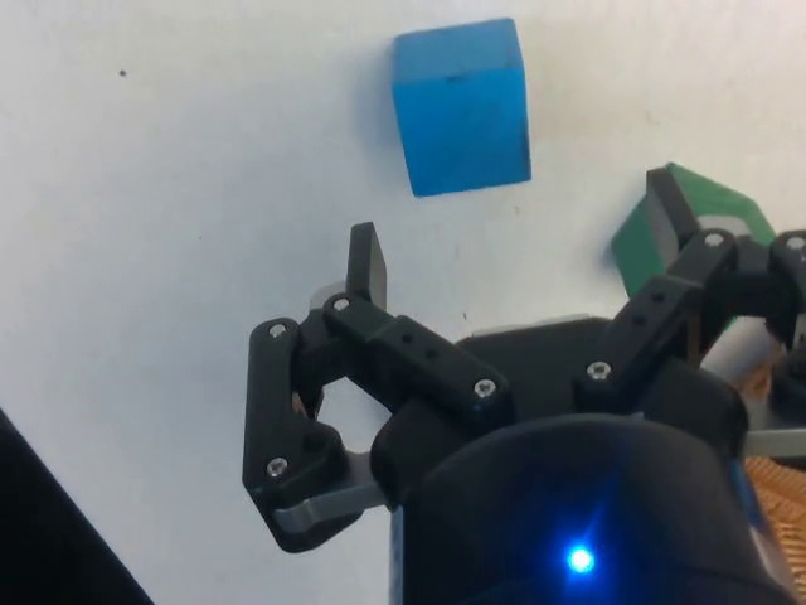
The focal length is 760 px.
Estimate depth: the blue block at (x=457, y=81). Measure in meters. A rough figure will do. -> Depth: 0.28 meters.
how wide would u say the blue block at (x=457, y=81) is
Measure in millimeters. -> That'd be about 48 millimeters.
